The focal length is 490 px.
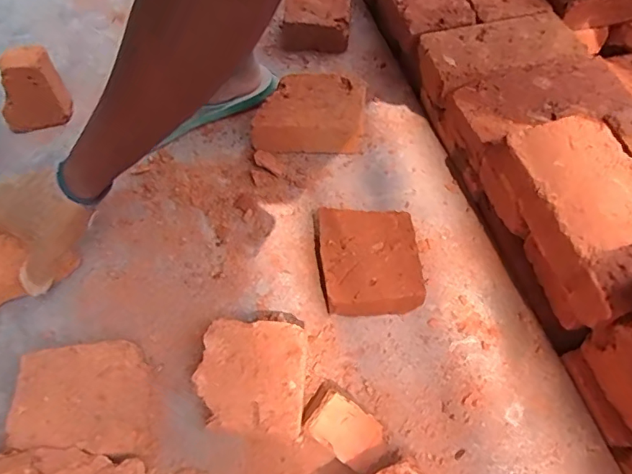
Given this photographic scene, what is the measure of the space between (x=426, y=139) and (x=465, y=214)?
13.0 centimetres

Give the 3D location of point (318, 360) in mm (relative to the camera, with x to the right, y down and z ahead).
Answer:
(2, 130, 512)

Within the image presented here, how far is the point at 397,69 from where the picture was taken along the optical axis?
2.479 ft

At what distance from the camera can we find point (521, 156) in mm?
472

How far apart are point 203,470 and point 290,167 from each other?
37.2 centimetres

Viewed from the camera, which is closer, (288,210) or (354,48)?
(288,210)

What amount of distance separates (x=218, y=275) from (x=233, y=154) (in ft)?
0.617

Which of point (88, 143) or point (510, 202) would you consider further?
point (510, 202)

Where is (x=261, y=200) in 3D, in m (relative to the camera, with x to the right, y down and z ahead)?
(-0.070, -0.046, 0.623)

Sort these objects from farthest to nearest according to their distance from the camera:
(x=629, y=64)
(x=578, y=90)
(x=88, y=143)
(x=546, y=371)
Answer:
(x=629, y=64)
(x=578, y=90)
(x=546, y=371)
(x=88, y=143)

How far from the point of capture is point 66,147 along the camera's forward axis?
0.683 metres

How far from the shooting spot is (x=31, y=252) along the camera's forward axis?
0.504m

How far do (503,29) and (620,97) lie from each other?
182 mm

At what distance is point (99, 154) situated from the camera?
16.37 inches

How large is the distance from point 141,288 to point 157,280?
0.064ft

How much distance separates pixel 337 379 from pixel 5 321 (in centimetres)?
36.6

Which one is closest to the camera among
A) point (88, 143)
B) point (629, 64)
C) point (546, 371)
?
point (88, 143)

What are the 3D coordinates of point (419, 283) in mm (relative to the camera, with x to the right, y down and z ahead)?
(105, 47, 493)

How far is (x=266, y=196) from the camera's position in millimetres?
629

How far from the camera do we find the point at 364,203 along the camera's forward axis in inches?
24.36

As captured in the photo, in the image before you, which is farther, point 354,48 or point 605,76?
point 354,48

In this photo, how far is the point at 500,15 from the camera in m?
0.678

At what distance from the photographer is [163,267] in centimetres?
57.5
